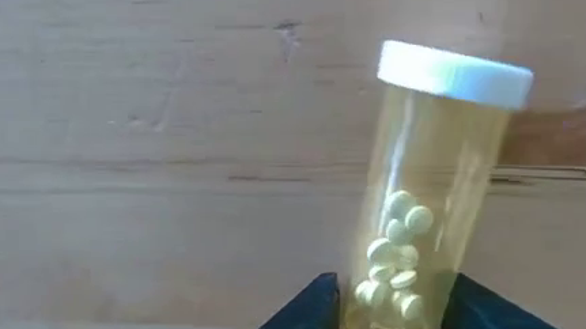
Q: What does the white cap measure lengthwise? Use a full sentence.
A: Based on the photo, the length of the white cap is estimated at 1.2 inches.
Q: the depth at the white cap? Use a full sentence.
A: The white cap appears at a camera distance of 3.3 inches.
Q: Camera distance of the yellow medicine bottle? Use a full sentence.
A: The camera is separated from the yellow medicine bottle by 3.3 inches.
